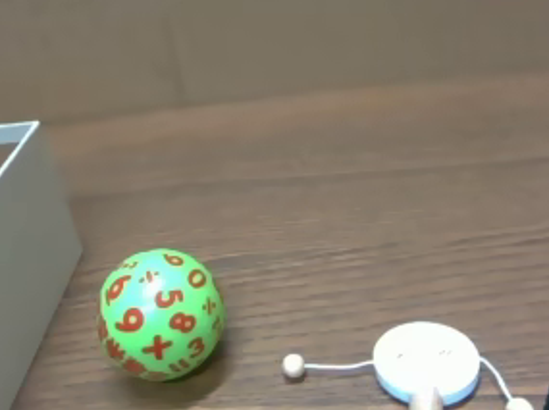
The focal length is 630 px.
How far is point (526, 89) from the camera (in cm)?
56.5
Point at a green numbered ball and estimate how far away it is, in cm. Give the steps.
Location: (162, 307)
Endpoints: (161, 249), (161, 380)
Span in pixels = 380 − 249 = 131 px
Physical span ≈ 6.4 cm
Depth = focal length × physical span ÷ span in pixels = 630 × 6.4 ÷ 131 = 30.8 cm
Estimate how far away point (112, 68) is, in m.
0.615
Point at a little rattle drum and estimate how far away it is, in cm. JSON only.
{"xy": [424, 360], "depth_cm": 30.5}
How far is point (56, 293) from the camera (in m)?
0.396
